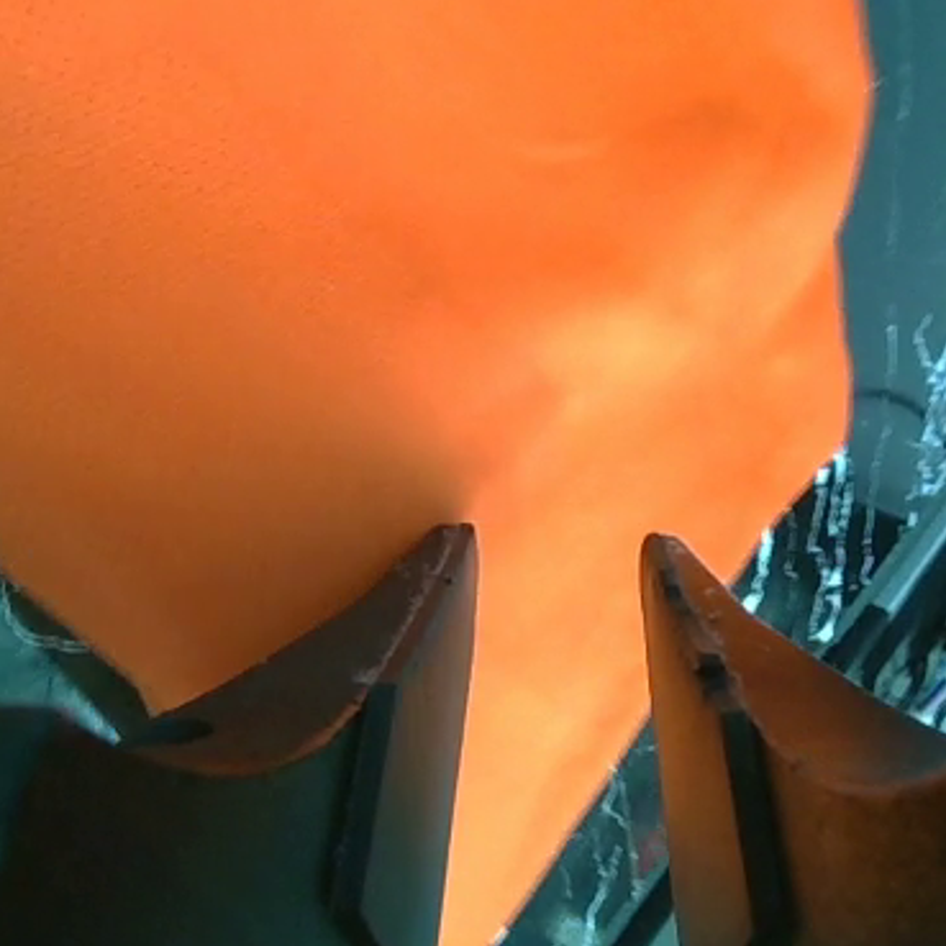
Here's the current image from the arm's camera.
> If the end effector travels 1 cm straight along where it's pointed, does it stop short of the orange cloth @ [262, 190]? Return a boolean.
true
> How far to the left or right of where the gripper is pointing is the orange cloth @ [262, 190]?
3.8 cm left
